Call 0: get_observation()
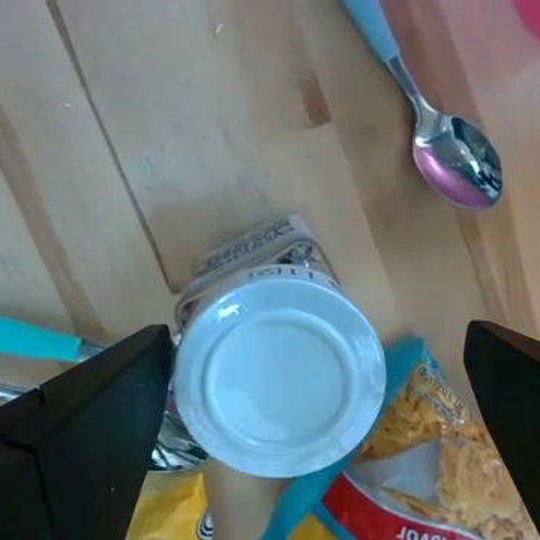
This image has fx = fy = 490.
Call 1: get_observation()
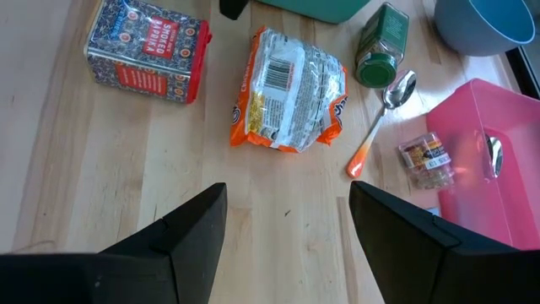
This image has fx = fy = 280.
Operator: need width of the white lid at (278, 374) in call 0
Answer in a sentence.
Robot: In reality, the white lid at (278, 374) in call 0 is 43 mm wide.
